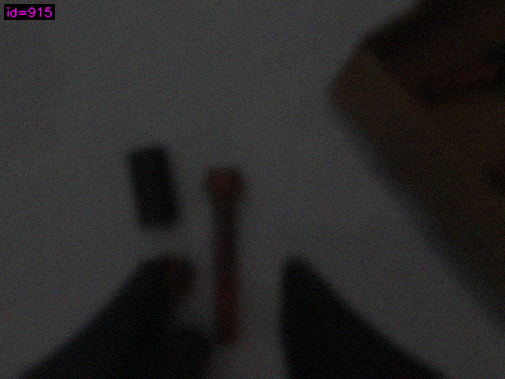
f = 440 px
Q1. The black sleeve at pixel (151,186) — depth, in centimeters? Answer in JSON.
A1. {"result_cm": 19.1}

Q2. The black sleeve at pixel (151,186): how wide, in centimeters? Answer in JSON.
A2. {"result_cm": 1.7}

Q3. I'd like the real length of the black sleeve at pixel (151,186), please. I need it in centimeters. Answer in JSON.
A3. {"result_cm": 3.4}

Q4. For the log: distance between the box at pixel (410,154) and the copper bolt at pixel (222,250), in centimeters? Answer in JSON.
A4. {"result_cm": 8.6}

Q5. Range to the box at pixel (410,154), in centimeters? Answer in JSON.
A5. {"result_cm": 17.1}

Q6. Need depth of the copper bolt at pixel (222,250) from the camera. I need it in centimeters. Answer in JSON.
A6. {"result_cm": 19.3}

